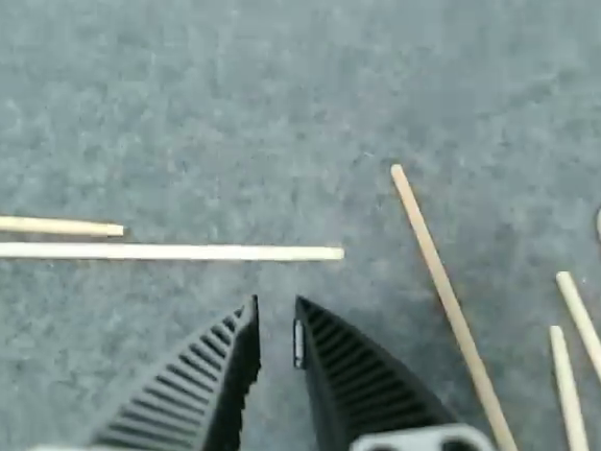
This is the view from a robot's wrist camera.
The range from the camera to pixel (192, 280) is 202 millimeters.
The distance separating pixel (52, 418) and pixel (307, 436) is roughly 97 millimeters.
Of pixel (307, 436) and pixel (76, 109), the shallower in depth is pixel (307, 436).
